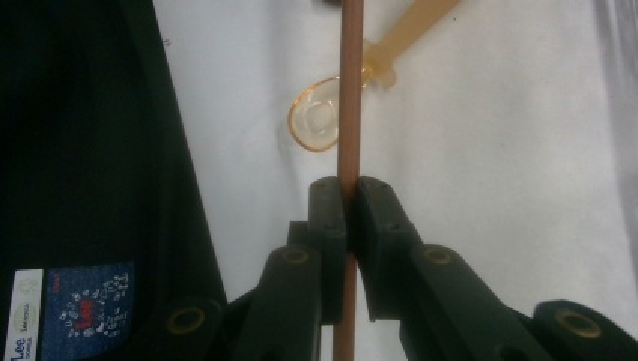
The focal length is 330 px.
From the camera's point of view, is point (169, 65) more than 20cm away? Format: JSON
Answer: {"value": false}
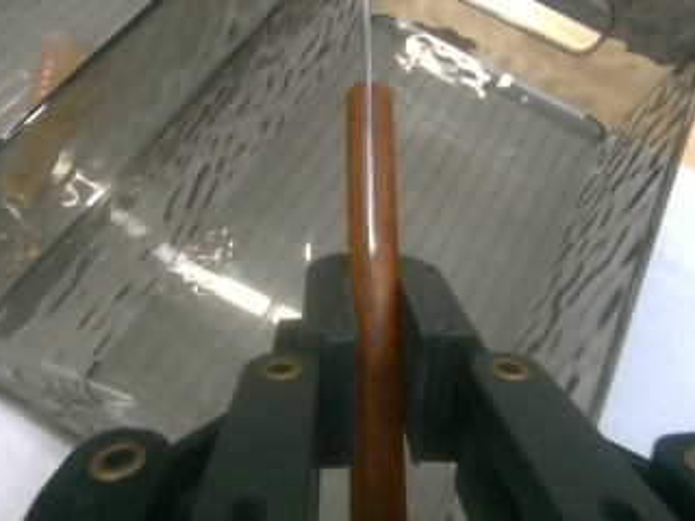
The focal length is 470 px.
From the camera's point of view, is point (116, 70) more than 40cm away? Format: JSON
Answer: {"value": false}
